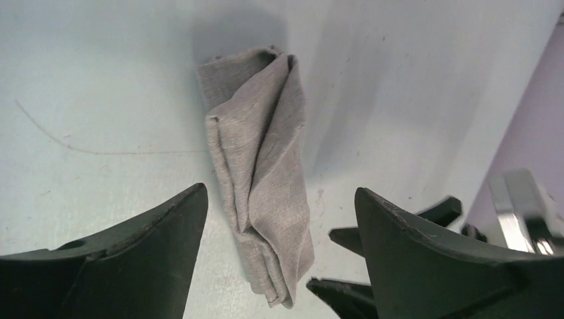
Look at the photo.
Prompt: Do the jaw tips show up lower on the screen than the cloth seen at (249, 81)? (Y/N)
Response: Y

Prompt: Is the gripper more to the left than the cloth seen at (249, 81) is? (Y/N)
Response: N

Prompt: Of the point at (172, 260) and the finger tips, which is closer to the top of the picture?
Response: the finger tips

